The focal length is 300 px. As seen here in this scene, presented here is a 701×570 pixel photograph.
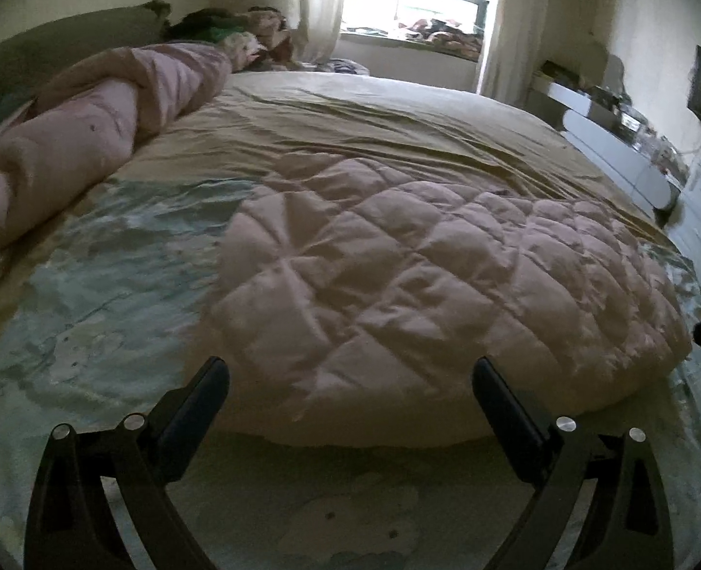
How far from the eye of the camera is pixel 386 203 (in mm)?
265

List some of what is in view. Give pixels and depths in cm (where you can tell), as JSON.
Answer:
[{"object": "light blue patterned sheet", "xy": [81, 309]}, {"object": "pale pink quilted garment", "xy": [422, 285], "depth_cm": 20.6}, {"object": "rolled pink duvet", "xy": [81, 139]}]

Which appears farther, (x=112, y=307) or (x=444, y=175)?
(x=444, y=175)

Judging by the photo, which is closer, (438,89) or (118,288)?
(118,288)

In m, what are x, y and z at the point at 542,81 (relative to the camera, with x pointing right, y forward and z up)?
(1.674, 1.736, 1.742)

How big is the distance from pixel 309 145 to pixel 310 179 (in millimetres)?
314

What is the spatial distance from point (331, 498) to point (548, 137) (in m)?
1.298

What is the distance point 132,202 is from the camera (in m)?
0.391

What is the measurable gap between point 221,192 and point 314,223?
0.831 feet

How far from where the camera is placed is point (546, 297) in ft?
0.652

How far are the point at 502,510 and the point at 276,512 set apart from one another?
0.169 m

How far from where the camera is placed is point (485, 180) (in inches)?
20.20

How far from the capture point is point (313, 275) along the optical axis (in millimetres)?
204

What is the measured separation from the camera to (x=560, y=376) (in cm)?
17.3

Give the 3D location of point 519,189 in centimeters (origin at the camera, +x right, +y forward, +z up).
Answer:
(33.7, 50.5, 18.8)

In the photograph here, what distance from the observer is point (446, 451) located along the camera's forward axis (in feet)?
0.659

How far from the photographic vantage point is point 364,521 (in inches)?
6.31

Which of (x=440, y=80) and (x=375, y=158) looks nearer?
(x=375, y=158)
